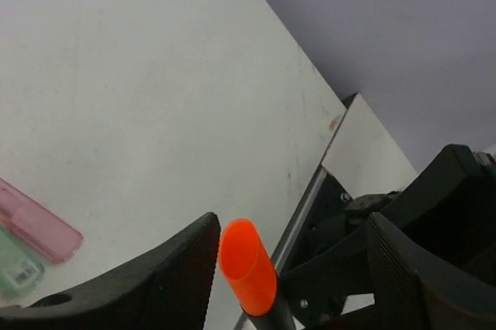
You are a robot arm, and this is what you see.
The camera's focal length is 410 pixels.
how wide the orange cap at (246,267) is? 20 millimetres.
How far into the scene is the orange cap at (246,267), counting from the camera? 155 millimetres.
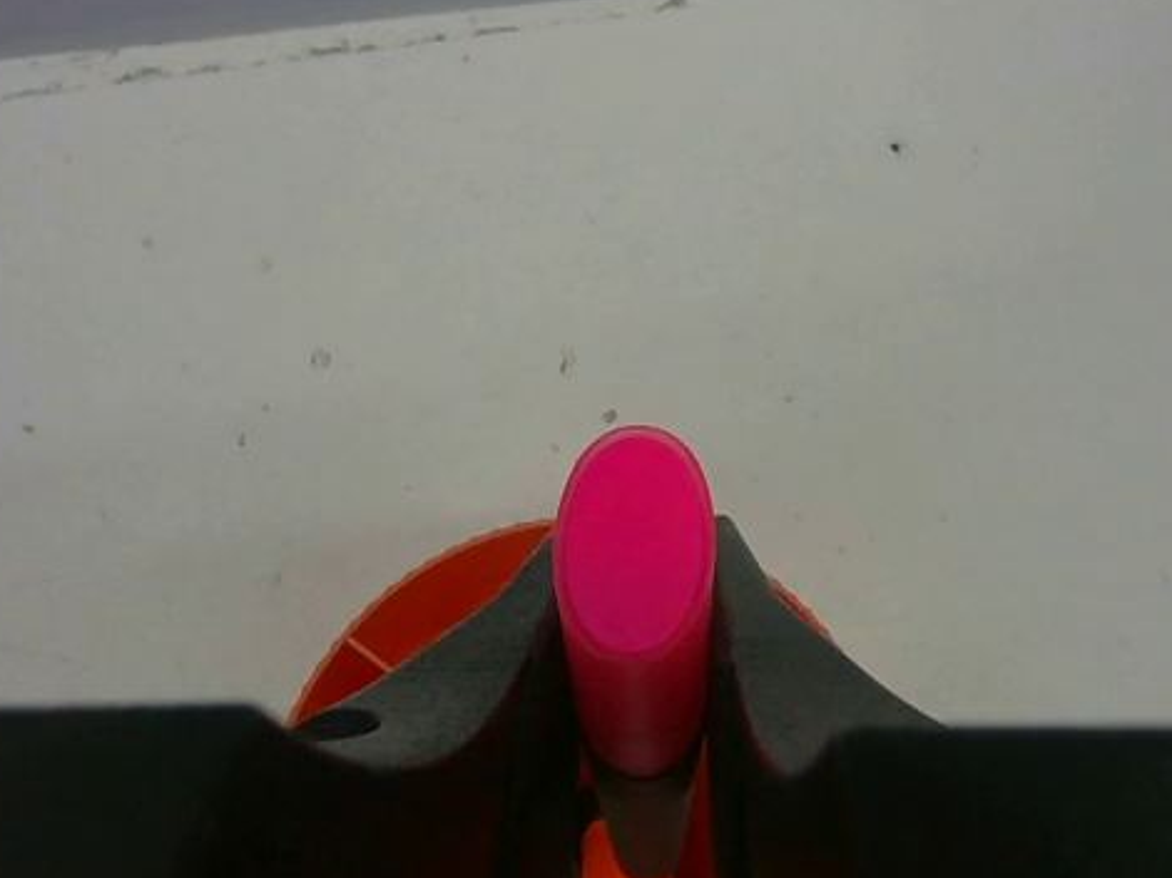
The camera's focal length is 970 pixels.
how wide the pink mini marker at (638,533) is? 14 millimetres.
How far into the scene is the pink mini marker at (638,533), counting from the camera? 93 millimetres.
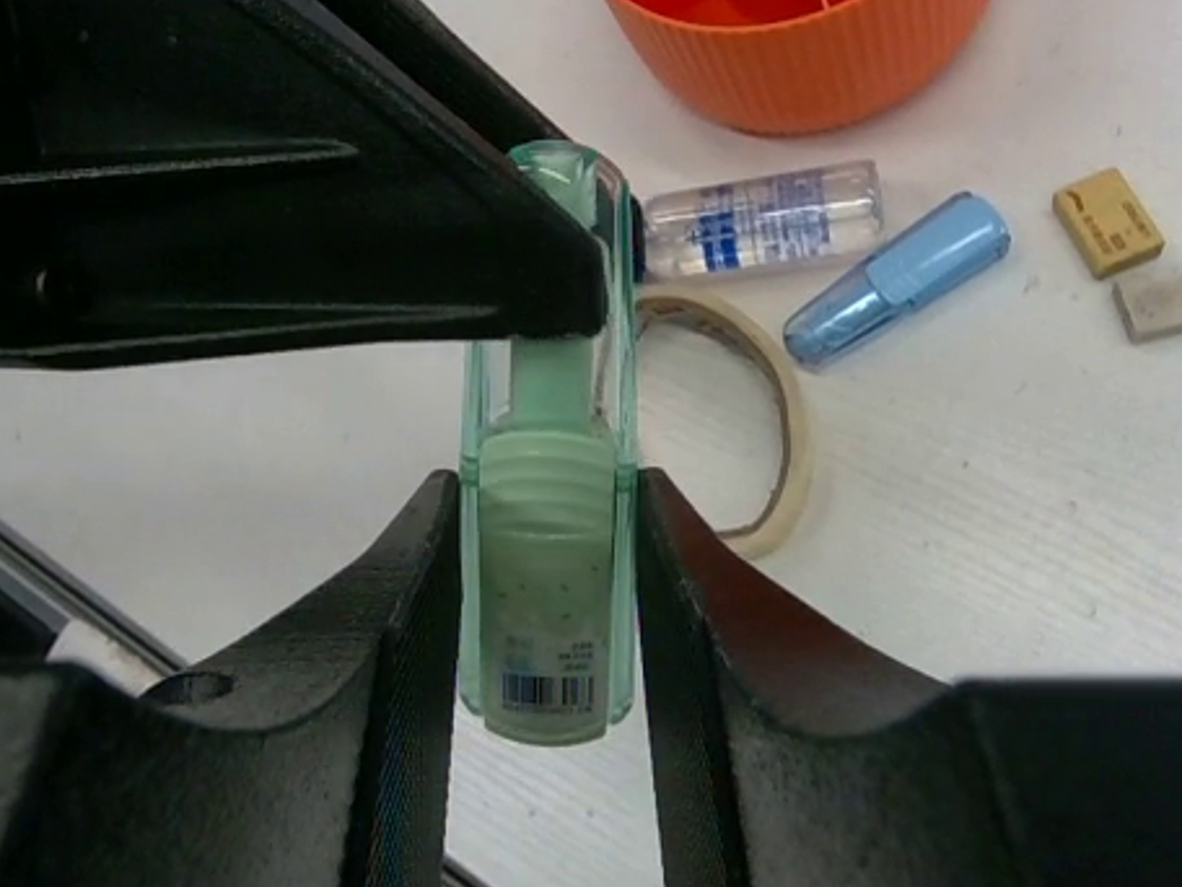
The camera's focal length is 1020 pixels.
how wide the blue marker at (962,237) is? 25 millimetres.
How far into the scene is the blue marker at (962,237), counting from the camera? 350 millimetres.
